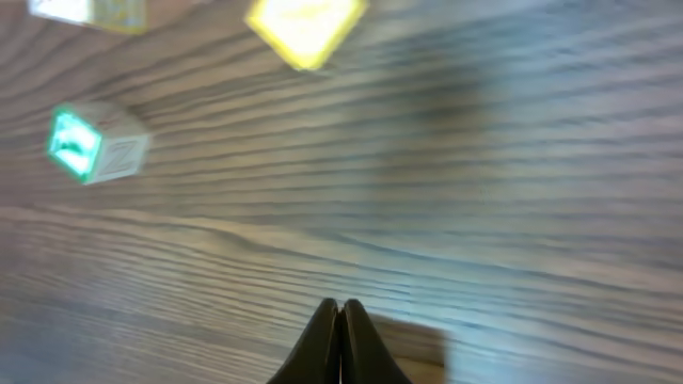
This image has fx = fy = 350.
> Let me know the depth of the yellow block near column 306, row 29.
The yellow block near column 306, row 29 sits about 12.0 cm away.
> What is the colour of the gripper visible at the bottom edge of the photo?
The gripper is black.
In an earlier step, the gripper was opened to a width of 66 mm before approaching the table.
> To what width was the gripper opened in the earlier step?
The gripper was opened to a width of 66 mm.
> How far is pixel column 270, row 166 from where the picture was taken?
Looks like 17.2 cm.
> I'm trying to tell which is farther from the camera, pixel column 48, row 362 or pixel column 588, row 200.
Pixel column 48, row 362 is farther.
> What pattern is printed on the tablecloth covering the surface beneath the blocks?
There is no tablecloth; the surface shows bare wood grain.
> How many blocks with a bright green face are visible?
One
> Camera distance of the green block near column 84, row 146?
The green block near column 84, row 146 sits about 16.5 cm away.
